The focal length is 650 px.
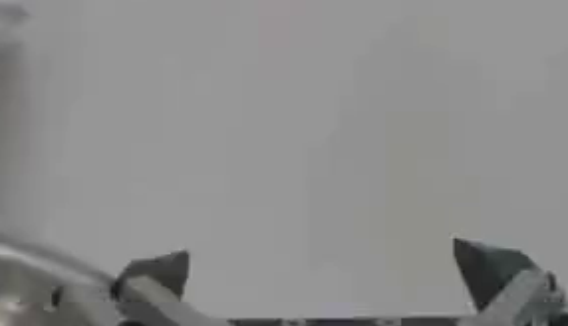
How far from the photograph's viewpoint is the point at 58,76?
2.597 ft

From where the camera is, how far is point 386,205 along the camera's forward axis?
52.2cm

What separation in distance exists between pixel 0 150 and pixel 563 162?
685 mm

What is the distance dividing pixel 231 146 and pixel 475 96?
0.800ft

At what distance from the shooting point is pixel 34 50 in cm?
82.3

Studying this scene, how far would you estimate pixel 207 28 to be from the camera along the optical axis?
65.9 centimetres

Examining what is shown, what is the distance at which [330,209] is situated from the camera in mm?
552

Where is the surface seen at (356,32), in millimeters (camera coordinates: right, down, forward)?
(63, -113, 555)

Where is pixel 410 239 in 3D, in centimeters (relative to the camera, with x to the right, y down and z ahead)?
(9.8, 5.8, 50.7)

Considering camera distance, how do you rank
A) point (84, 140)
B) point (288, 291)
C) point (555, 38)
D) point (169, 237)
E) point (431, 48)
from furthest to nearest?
point (84, 140) → point (169, 237) → point (288, 291) → point (431, 48) → point (555, 38)

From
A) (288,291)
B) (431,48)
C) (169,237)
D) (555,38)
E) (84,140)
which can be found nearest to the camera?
(555,38)

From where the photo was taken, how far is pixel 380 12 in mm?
540

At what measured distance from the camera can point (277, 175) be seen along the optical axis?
58.9cm

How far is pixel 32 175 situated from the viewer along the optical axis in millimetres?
797

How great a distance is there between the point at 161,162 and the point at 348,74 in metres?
0.231

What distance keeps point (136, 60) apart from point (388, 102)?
0.319m

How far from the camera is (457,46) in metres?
0.494

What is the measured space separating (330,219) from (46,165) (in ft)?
1.316

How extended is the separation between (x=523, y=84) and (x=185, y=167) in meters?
0.340

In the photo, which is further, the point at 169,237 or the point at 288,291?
the point at 169,237

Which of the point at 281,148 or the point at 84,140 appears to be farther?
the point at 84,140

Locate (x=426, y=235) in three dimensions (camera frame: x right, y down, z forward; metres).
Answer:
(0.109, 0.054, 0.499)

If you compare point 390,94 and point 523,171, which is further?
point 390,94
